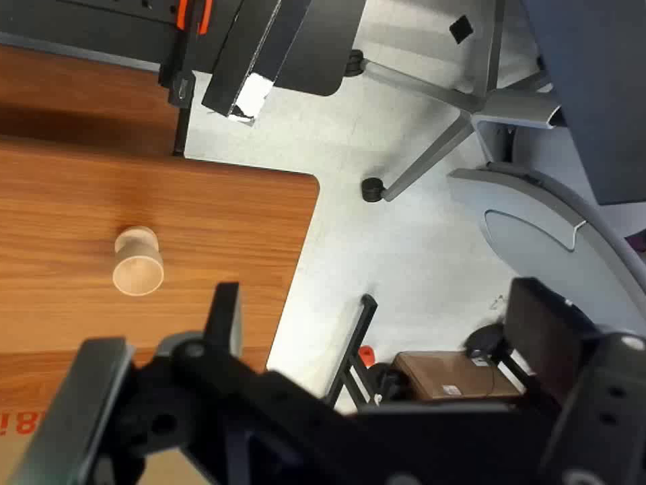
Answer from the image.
[request] Point to a grey chair, then give the depth in cm.
[reply] (535, 223), 73.5 centimetres
